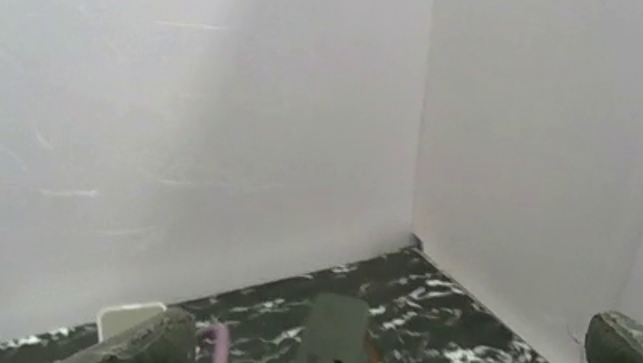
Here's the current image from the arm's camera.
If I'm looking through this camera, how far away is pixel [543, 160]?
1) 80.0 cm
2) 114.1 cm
1

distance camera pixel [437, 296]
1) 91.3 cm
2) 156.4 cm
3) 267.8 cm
1

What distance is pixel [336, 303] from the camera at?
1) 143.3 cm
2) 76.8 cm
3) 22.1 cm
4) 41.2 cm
2

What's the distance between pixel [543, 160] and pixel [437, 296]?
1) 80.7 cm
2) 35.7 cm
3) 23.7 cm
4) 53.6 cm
3

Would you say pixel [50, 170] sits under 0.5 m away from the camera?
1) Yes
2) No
2

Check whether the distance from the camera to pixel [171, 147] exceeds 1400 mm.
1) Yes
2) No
2

